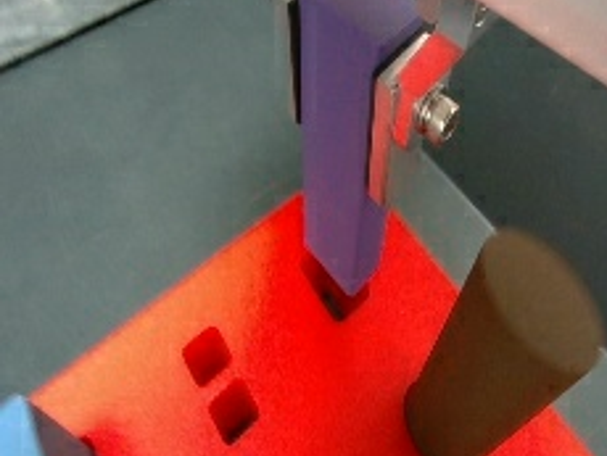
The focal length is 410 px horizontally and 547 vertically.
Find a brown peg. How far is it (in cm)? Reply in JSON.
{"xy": [521, 330], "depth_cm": 10.2}
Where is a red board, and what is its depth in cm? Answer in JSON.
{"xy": [291, 401], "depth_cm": 19.2}
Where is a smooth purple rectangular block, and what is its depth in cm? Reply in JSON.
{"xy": [352, 19], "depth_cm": 12.6}
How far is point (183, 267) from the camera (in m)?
0.28
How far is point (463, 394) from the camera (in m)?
0.13
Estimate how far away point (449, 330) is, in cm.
13.3
